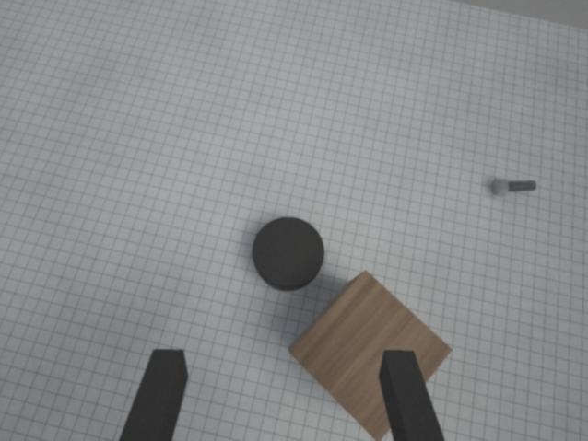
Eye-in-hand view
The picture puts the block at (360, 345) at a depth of 19.1 cm.
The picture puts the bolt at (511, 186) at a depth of 27.1 cm.
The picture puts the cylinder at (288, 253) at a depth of 23.9 cm.
